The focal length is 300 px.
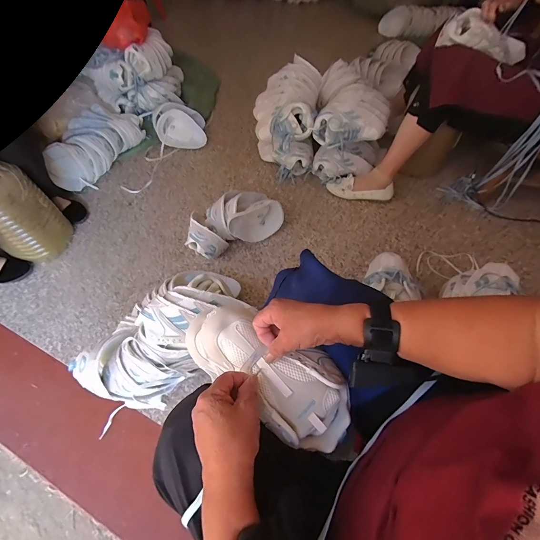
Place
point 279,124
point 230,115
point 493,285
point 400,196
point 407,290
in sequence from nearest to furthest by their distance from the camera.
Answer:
point 493,285 → point 407,290 → point 279,124 → point 400,196 → point 230,115

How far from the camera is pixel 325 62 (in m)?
1.745

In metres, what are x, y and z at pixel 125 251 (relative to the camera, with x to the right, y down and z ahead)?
(-0.498, -0.065, 1.031)

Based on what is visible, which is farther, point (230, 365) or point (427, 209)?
point (427, 209)

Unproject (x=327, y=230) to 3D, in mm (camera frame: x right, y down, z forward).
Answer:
(204, -138, 1058)

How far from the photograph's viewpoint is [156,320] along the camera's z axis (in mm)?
619

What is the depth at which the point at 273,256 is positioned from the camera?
1010 mm

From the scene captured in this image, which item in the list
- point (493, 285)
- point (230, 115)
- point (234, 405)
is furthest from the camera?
point (230, 115)

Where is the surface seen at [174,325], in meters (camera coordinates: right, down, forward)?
(-0.196, 0.115, 0.615)

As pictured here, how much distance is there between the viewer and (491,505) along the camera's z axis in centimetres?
19.9

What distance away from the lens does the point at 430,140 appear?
1.038 meters

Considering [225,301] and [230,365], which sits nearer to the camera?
[230,365]

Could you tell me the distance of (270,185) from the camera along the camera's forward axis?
1.187m

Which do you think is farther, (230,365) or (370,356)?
(230,365)

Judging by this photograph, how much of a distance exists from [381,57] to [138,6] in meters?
1.102

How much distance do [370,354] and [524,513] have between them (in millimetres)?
170

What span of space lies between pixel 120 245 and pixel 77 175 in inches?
14.36

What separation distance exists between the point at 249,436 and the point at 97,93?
5.253 feet

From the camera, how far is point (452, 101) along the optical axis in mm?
836

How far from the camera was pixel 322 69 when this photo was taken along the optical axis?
177.4 cm

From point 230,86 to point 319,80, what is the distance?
0.690 meters

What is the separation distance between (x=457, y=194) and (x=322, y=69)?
119.8cm

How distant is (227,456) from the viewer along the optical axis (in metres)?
0.271
